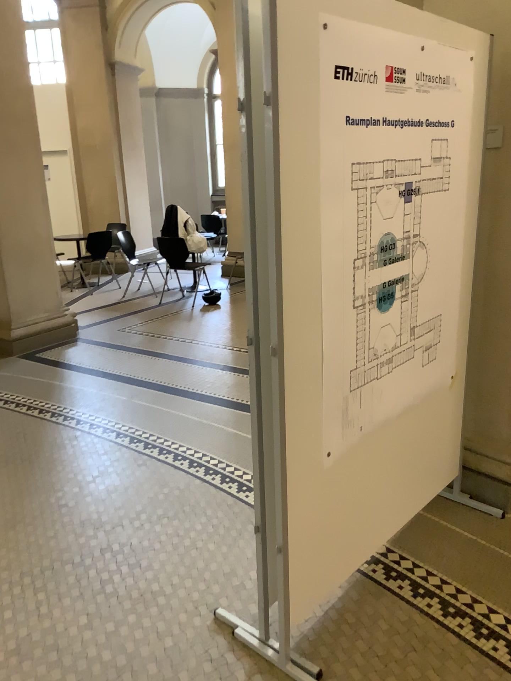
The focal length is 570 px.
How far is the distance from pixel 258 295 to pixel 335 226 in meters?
0.28

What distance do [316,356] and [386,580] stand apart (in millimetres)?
1046

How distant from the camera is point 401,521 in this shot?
226 cm

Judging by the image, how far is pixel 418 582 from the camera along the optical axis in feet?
6.92

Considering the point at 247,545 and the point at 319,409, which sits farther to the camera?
the point at 247,545

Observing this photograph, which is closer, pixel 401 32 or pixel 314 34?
pixel 314 34

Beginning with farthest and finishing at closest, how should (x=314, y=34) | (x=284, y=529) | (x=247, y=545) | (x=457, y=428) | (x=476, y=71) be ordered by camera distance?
(x=457, y=428)
(x=247, y=545)
(x=476, y=71)
(x=284, y=529)
(x=314, y=34)

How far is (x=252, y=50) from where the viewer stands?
1321 millimetres

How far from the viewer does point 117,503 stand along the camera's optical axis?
2699 mm

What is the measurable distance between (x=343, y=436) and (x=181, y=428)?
1858mm

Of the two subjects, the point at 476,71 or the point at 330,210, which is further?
the point at 476,71

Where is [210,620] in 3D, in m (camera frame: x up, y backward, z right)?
(-0.98, -1.97, -0.16)

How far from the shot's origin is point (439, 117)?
191cm

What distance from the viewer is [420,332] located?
2.07 m

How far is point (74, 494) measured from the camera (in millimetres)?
2783

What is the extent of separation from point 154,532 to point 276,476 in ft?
3.70

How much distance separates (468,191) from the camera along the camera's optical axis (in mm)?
2189

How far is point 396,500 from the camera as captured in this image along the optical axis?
7.15 feet

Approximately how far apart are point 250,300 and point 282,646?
1070 millimetres

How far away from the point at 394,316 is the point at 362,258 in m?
0.30

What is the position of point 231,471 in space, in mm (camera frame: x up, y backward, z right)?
(-689, -2957, -130)

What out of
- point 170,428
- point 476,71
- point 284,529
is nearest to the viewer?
point 284,529

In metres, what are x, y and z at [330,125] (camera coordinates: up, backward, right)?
(0.55, -1.48, 0.19)
